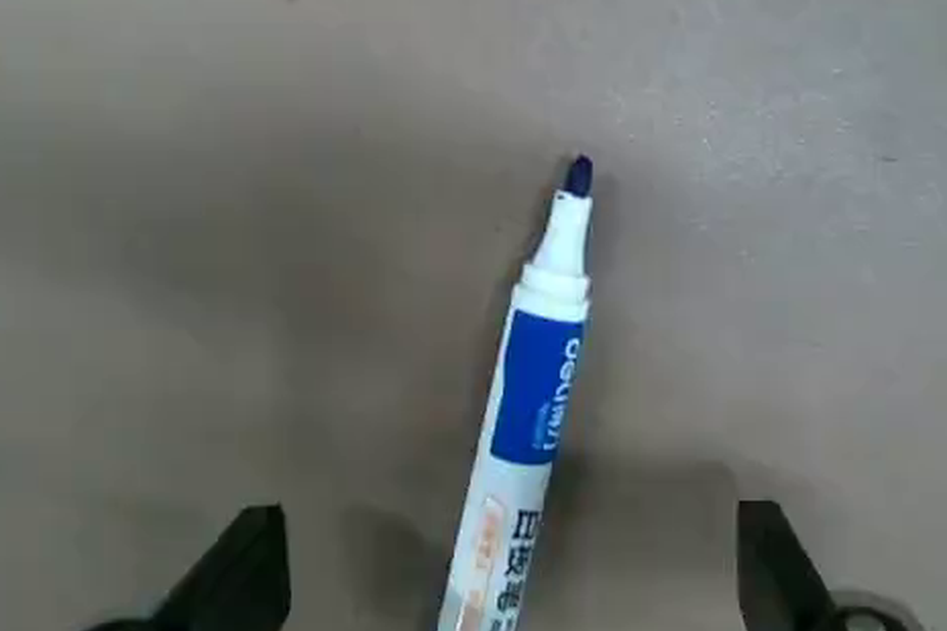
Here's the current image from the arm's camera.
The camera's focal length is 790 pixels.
Before approaching the marker seen at (x=516, y=418), how far must I move horizontally and vertically to be lined up in cm?
You'd go 0.0 centimeters left and 2.1 centimeters up.
